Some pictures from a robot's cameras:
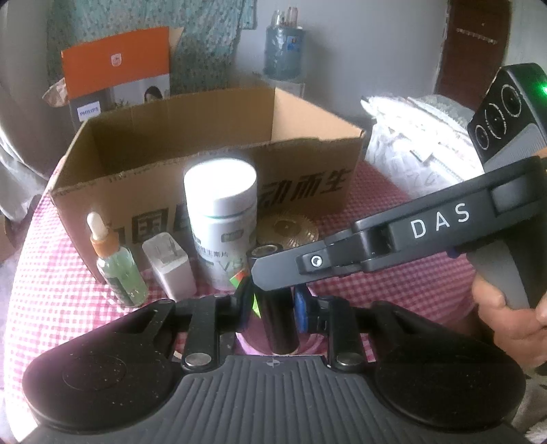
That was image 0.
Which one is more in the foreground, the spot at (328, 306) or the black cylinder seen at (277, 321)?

The spot at (328, 306).

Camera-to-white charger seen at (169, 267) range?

About 18.0 centimetres.

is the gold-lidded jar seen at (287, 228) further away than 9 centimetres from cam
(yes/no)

Yes.

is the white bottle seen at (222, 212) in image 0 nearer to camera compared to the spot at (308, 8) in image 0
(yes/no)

Yes.

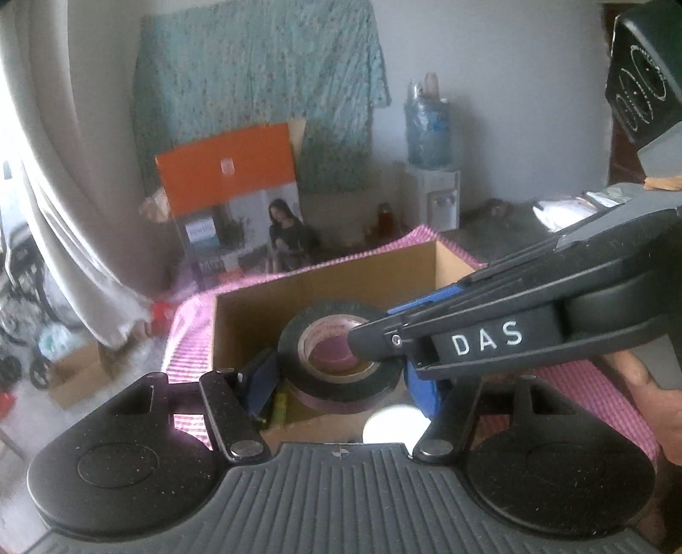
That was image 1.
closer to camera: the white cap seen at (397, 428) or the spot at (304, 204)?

The white cap seen at (397, 428).

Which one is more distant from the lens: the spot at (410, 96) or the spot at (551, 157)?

The spot at (551, 157).

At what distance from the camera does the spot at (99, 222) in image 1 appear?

About 86.4 centimetres.

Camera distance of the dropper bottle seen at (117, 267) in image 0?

About 16.8 centimetres.

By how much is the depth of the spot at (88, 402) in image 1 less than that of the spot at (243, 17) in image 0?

33.8 centimetres.

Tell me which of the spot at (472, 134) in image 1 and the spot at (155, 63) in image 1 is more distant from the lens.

The spot at (472, 134) in image 1.

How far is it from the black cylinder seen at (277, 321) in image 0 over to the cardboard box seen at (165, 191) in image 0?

About 12.4 centimetres.

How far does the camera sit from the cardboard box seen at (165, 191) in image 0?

About 18.0 centimetres.

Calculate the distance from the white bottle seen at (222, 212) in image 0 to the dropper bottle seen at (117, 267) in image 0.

About 9.7 centimetres.

